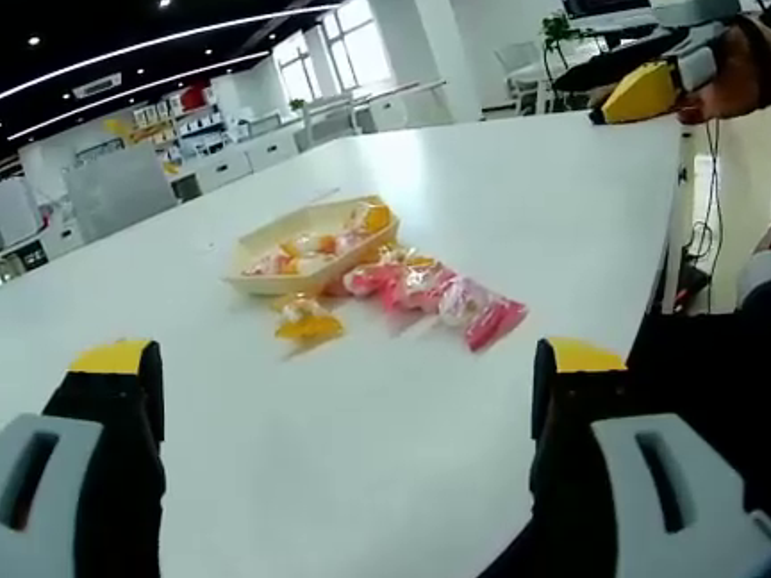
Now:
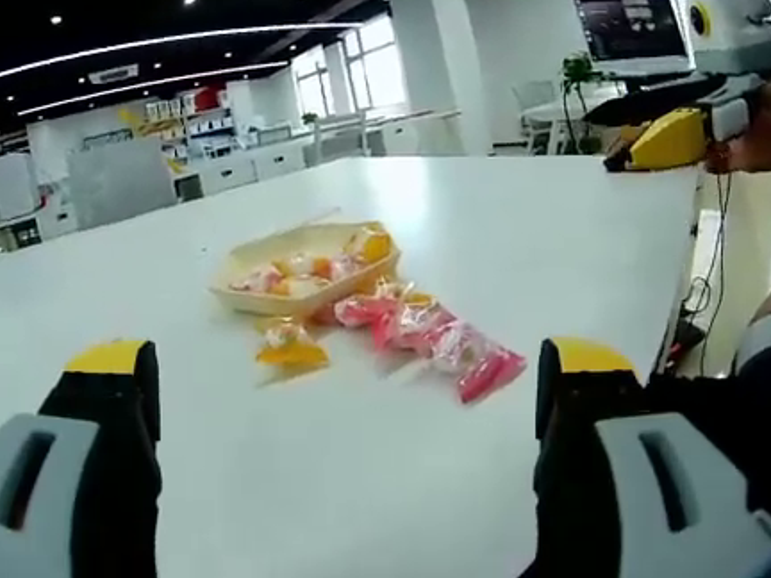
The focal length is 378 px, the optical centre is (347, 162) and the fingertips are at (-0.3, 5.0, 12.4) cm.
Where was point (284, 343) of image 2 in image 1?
[301, 317]
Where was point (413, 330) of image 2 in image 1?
[418, 290]
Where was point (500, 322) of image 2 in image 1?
[500, 275]
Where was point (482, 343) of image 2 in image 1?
[484, 295]
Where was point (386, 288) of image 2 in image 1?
[389, 255]
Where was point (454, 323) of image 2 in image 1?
[455, 279]
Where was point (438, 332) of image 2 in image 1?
[441, 288]
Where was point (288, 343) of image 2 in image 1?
[304, 317]
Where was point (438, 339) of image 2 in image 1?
[442, 295]
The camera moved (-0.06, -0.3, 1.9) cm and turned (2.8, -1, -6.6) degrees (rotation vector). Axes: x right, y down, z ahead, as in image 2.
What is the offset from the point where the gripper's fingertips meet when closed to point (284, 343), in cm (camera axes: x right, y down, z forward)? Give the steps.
Same point in image 1: (301, 317)
Lens distortion: too large to triangulate
Estimated depth ≈ 25.2 cm
Right of the camera ≈ -4.6 cm
Down from the camera ≈ 13.3 cm
From the fingertips = (right, down, depth) - fingertips = (-4.6, 13.3, 25.2) - (-0.3, 5.0, 12.4) = (-4.3, 8.3, 12.8) cm
If I closed now, would that point be between the fingertips? no
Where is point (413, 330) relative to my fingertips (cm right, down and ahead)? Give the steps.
Same point in image 1: (418, 290)
Lens distortion: too large to triangulate
Estimated depth ≈ 23.9 cm
Right of the camera ≈ 4.5 cm
Down from the camera ≈ 11.6 cm
From the fingertips = (right, down, depth) - fingertips = (4.5, 11.6, 23.9) - (-0.3, 5.0, 12.4) = (4.8, 6.6, 11.5) cm
If I closed now, would that point be between the fingertips? no
